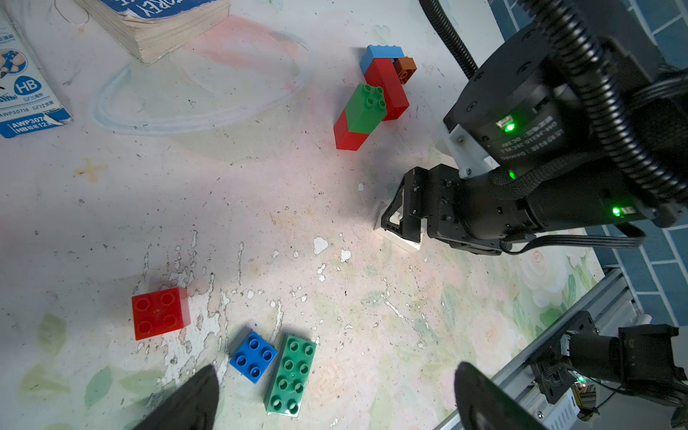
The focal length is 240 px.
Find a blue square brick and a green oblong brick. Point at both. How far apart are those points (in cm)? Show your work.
Blue square brick: at (253, 358), depth ≈ 22.4 cm
Green oblong brick: at (291, 374), depth ≈ 23.3 cm
Gap across the image ≈ 3.9 cm
Depth gap = 23.3 - 22.4 = 0.9 cm
Straight-line distance = sqrt(gap across the image^2 + depth gap^2) = sqrt(3.9^2 + 0.9^2) = 4.0 cm
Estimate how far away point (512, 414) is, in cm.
6.6
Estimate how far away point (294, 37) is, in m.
0.345
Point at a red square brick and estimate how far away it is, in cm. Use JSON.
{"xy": [160, 313], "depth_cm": 19.0}
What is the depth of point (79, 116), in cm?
22.9
